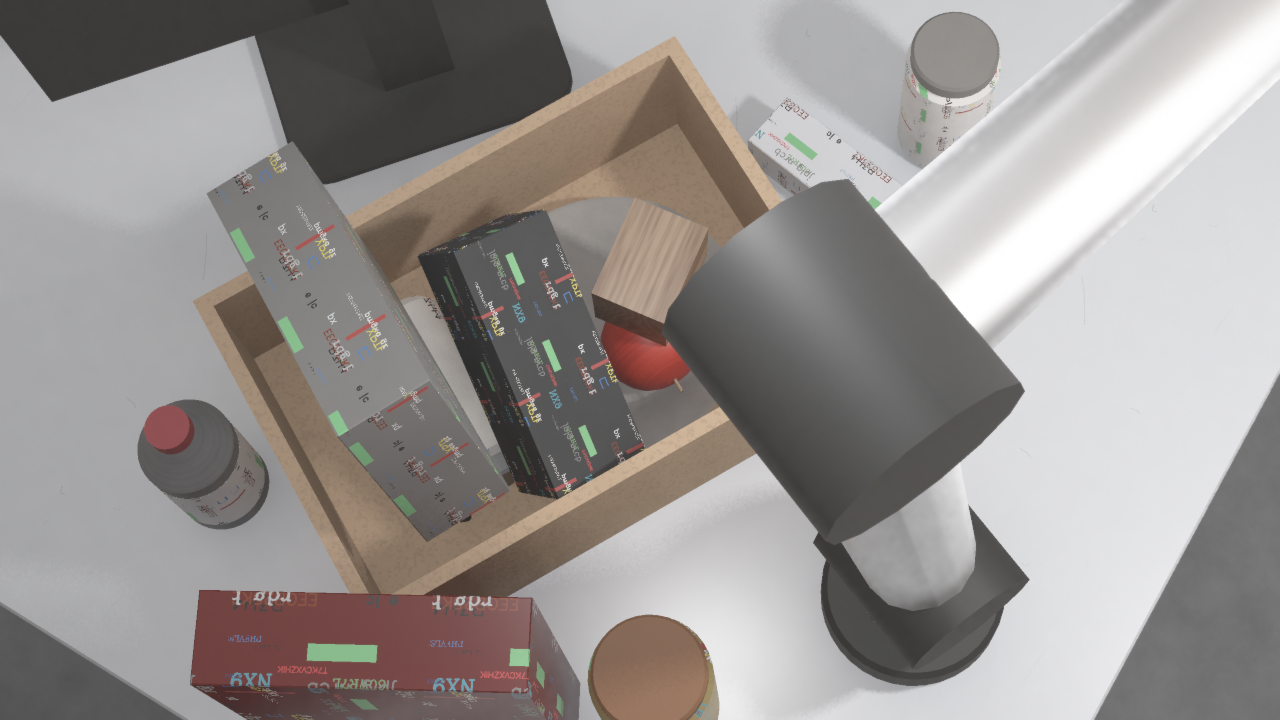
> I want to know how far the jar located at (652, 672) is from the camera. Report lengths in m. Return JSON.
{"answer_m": 1.34}
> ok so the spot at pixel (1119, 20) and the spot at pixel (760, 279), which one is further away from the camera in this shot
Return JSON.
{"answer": "spot at pixel (1119, 20)"}
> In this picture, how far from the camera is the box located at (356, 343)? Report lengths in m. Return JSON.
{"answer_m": 1.28}
